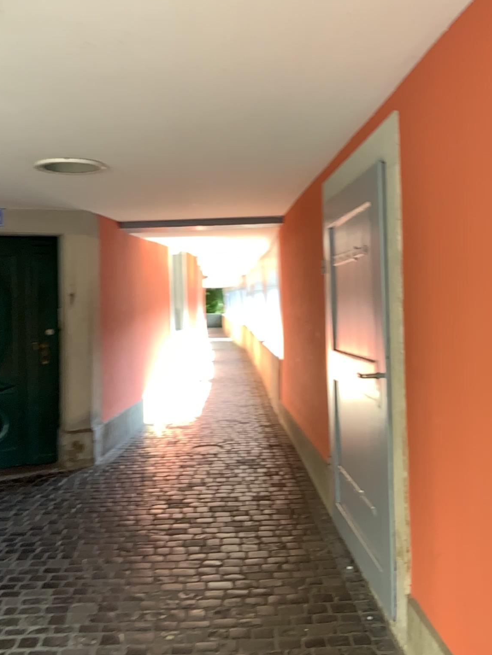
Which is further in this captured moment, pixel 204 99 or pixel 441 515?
pixel 204 99

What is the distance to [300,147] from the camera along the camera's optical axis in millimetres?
3508

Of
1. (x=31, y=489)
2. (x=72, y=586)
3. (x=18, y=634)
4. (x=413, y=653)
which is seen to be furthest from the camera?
(x=31, y=489)

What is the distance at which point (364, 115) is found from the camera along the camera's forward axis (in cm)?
289

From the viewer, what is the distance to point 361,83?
2.48m

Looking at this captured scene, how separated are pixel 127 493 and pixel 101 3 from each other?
3.51 meters

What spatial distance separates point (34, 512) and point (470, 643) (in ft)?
9.94

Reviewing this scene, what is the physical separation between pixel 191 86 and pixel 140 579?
2.28 metres

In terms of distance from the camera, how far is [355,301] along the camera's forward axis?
333 centimetres

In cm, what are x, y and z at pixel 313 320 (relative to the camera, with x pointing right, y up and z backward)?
(49, 5, -496)

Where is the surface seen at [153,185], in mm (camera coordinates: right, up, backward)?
(-622, 951, -4561)

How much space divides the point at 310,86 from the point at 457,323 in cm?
106

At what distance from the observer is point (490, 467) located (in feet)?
5.99

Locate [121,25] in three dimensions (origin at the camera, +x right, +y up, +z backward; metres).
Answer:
(-0.35, 0.85, -1.89)

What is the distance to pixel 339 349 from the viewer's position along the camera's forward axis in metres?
3.72

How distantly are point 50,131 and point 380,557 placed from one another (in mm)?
2314

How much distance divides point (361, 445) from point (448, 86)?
5.75 ft

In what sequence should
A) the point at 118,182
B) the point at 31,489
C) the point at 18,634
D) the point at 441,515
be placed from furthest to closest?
the point at 31,489
the point at 118,182
the point at 18,634
the point at 441,515

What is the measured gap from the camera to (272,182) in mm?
4597

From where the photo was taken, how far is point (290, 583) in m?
3.27

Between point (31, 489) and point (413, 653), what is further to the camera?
point (31, 489)

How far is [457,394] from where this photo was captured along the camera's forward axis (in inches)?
80.5
